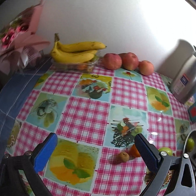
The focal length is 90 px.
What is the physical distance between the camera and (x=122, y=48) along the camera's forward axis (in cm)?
36.4

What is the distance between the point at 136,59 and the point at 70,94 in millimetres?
295

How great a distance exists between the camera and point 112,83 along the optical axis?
319 mm

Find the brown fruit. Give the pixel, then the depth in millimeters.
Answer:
(123,156), 165 millimeters

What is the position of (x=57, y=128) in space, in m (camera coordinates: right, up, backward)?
(-0.105, -0.079, -0.216)

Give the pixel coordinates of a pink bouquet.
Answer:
(18, 39)

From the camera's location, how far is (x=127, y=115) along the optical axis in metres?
0.252

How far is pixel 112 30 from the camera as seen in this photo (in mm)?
312

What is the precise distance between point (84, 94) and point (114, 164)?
21.6 centimetres

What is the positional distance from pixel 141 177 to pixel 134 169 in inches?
1.30

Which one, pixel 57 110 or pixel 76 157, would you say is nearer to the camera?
pixel 76 157

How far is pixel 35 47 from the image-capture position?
24.7 centimetres

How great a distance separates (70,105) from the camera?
261 millimetres

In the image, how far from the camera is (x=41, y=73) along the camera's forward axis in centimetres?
35.3

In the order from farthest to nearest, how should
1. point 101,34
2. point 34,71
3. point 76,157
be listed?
point 34,71 > point 101,34 > point 76,157

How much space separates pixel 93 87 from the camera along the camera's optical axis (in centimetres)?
30.4

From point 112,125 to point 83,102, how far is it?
4.16 inches

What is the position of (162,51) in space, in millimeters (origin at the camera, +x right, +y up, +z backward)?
(300, 226, -316)

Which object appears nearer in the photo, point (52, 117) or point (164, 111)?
point (52, 117)
